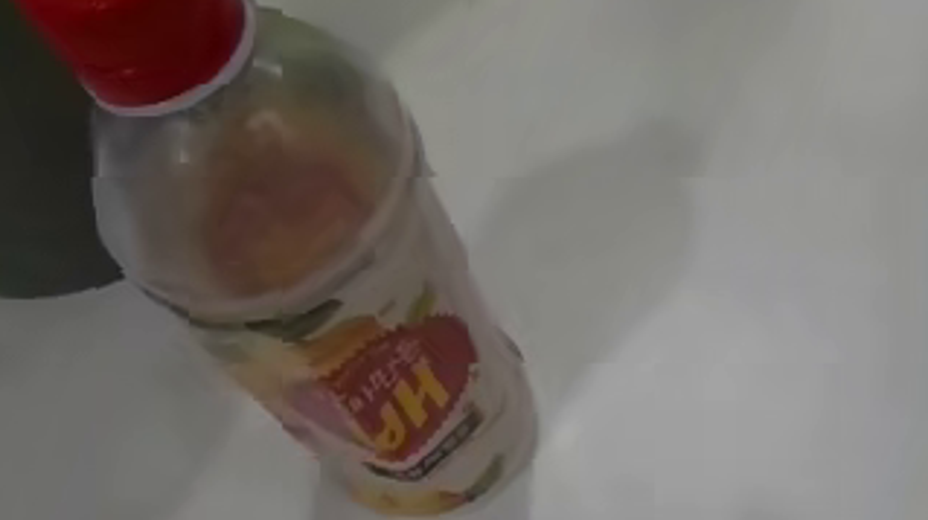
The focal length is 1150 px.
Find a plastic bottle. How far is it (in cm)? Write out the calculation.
Pixel: (289, 210)
Opposite edges: (171, 306), (385, 84)
Size in the image = sqrt((385 - 171)^2 + (306 - 84)^2) = 308 px
Actual size ≈ 6.2 cm
Depth = focal length * actual size / size in the image = 1150 * 6.2 / 308 = 23.1 cm
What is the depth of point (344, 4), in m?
0.454
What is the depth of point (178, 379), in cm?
39.4
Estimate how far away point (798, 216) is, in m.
0.390
